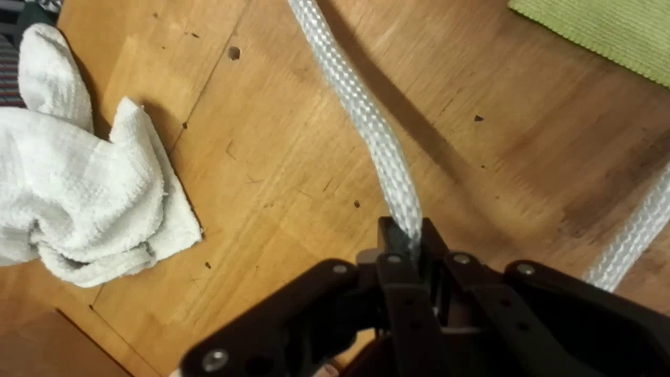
Quick one: point (169,207) or point (93,354), which is farther out from the camera? Tell me briefly. Answer: Point (93,354), by depth.
Please tell me the depth of the white cloth at (104,193) as seen from the camera. Measure in mm. Roughly is fine. Answer in a sentence. Answer: That's 285 millimeters.
Estimate depth: point (573,21). Measure in mm. Roughly is fine. Tell me briefly. Answer: Roughly 195 millimeters.
how far away is point (532,153) from the camera in this shot
Measure in mm. Roughly is fine. Tell me briefly. Answer: About 216 millimeters.
how far between point (147,29) and the white cloth at (104,193)
Measure in mm. Roughly is fine. Tell me briefly. Answer: Roughly 126 millimeters.
How long would a straight line from point (573,21) to point (532,153) be (mm)? Roughly is fine. Tell me briefly. Answer: 69 millimeters
depth of point (147,29) relative to point (634,86), how much more
Measure in mm. Roughly is fine. Answer in a sentence. Answer: Point (147,29) sits 91 millimeters further back.
